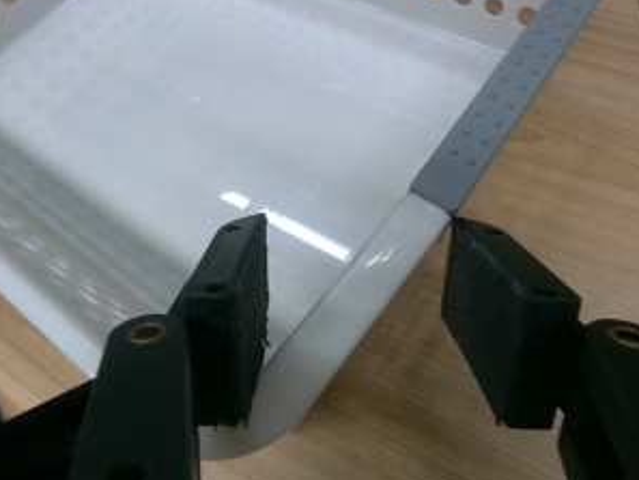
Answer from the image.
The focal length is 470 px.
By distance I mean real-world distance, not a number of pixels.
line length the spot at (242,336) to the spot at (498,82): 10.5 cm.
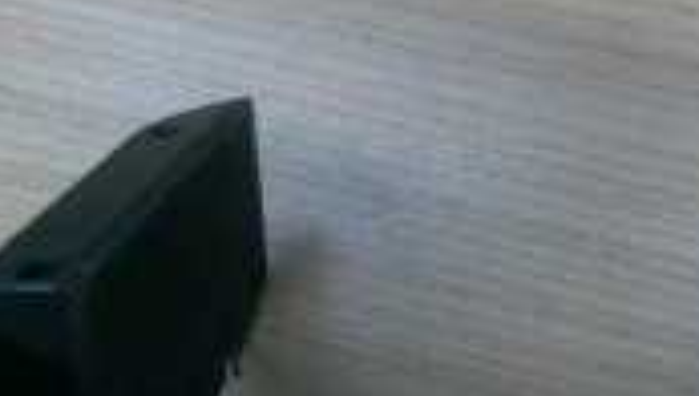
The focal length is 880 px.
line length the spot at (22,195) to the spot at (672,159): 8.0 cm.
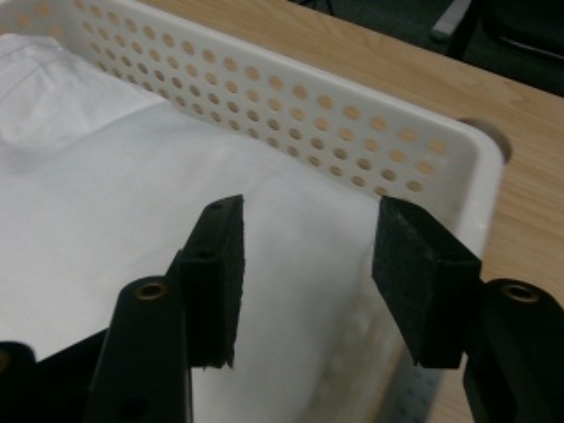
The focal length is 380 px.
line length the spot at (37,25) to the spot at (339,43): 23.4 cm.
